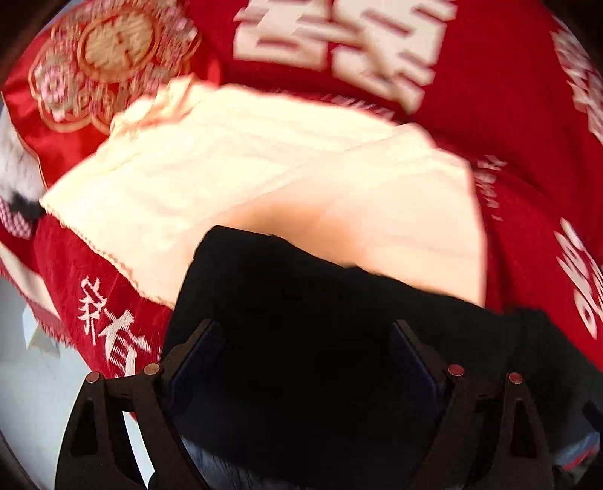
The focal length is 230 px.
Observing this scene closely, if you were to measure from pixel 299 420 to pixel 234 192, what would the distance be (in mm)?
184

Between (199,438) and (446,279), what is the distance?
0.22 meters

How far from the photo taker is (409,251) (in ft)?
0.61

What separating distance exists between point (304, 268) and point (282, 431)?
0.10m

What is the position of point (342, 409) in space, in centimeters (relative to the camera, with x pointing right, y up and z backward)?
(2.1, -8.5, -10.6)

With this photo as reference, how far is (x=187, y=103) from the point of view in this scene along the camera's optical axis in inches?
10.04

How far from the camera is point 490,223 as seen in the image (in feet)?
0.77

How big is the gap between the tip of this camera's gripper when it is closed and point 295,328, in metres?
0.009

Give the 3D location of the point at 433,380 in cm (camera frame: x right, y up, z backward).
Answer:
(4.6, -4.4, -6.4)

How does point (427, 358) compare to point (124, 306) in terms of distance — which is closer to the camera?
point (427, 358)

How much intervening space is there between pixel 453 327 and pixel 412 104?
0.34 metres

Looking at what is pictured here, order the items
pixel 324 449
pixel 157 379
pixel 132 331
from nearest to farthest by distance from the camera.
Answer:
pixel 157 379 → pixel 324 449 → pixel 132 331

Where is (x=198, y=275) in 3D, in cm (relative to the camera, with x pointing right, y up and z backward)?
(-6.6, -1.3, -13.4)

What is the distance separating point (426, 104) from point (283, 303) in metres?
0.37

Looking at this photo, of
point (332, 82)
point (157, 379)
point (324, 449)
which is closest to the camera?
point (157, 379)

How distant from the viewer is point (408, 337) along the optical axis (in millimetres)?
92

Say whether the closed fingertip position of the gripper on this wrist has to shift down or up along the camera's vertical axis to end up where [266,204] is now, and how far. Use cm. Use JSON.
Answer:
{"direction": "up", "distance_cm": 7.8}

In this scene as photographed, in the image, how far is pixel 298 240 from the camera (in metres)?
0.18

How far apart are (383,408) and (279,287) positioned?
96mm

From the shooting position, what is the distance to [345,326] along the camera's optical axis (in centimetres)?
12.7

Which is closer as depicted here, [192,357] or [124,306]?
[192,357]

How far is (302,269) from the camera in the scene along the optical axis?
141 millimetres

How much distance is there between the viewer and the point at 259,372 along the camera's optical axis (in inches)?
4.40

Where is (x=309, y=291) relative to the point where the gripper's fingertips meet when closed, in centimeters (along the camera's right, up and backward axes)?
(0.4, 1.4, -0.4)

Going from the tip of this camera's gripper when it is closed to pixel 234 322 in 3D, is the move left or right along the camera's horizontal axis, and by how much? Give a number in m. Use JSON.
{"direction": "left", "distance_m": 0.038}

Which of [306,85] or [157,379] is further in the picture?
[306,85]

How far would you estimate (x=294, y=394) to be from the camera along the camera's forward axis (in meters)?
0.11
